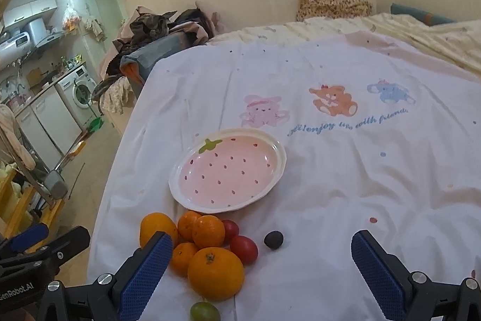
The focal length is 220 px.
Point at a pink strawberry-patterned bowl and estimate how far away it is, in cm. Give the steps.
Location: (235, 166)
Edge pixels: (170, 191), (284, 150)
Span in the image = √((284 - 170)² + (191 - 150)²) = 121 px
Physical span ≈ 19.7 cm
Distance = focal length × physical span / span in the image = 220 × 19.7 / 121 = 35.8 cm
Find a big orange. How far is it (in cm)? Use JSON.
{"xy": [215, 272], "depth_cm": 19.7}
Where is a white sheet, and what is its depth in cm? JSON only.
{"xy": [443, 133], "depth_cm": 30.5}
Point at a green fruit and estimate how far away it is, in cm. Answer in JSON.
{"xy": [205, 315], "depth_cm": 17.6}
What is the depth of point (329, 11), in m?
1.278
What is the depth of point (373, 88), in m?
0.467
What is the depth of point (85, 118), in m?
1.979
